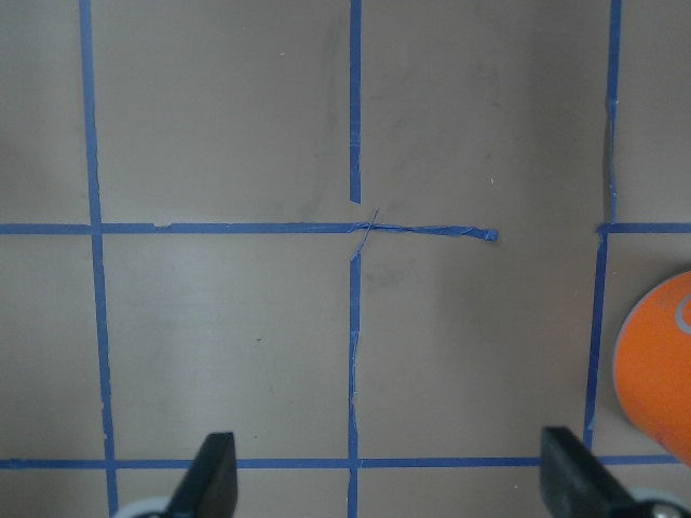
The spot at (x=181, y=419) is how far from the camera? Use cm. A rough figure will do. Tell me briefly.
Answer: The camera is 49 cm from the spot at (x=181, y=419).
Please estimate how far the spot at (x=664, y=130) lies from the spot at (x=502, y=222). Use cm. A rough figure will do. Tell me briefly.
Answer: It comes to 17 cm.
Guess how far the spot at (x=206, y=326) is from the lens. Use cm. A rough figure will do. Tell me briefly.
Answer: It's 48 cm away.
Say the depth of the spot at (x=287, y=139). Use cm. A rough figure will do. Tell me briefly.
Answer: Roughly 46 cm.
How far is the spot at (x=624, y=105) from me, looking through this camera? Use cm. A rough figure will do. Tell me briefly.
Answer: 46 cm from the camera.
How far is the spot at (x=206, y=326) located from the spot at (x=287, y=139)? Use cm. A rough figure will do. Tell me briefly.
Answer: Somewhere around 19 cm.
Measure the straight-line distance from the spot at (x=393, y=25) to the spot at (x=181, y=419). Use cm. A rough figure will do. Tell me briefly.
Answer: roughly 42 cm
